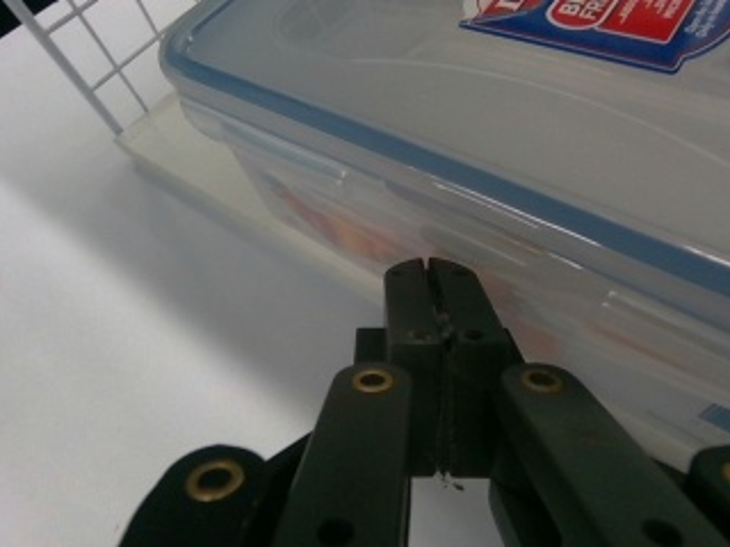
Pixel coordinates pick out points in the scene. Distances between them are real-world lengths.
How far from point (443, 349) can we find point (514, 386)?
0.014m

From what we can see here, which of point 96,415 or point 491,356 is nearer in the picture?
point 491,356

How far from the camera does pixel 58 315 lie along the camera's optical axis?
0.638 ft

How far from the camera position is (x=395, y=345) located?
0.080m

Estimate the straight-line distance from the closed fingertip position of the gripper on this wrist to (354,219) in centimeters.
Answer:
4.3

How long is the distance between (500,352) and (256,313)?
115 mm

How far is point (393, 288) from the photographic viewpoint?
98 mm

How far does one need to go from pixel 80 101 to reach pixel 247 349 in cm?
19.1

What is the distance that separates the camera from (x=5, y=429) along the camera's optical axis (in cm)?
17.2

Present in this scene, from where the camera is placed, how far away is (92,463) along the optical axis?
159mm

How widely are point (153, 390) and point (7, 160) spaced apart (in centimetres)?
16.7

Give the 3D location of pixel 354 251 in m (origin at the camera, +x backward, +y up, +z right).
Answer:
(-0.169, 0.007, -0.003)

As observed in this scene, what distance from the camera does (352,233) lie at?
15.9 cm

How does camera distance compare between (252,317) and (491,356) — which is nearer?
(491,356)

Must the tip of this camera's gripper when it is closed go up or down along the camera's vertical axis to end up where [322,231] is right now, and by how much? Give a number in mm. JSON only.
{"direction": "up", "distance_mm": 23}

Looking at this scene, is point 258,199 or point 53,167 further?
point 53,167

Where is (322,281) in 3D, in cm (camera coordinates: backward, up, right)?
(-17.8, -0.3, -1.5)

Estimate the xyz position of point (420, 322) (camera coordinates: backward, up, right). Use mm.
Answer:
(-85, -8, 10)

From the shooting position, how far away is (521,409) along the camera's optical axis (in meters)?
0.066

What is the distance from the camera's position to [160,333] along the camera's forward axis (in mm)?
180

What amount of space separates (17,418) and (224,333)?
0.076 m

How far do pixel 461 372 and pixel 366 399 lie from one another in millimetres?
18

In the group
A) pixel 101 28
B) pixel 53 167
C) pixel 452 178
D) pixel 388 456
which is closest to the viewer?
pixel 388 456

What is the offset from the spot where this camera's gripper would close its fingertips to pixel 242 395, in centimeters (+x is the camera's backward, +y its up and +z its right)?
(-4.9, -3.1, -5.2)

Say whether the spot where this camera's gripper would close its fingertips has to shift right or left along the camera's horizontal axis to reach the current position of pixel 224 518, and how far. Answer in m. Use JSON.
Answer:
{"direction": "left", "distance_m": 0.028}

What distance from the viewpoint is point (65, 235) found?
0.217 metres

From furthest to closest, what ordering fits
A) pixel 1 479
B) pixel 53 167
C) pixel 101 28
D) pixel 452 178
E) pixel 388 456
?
1. pixel 101 28
2. pixel 53 167
3. pixel 1 479
4. pixel 452 178
5. pixel 388 456
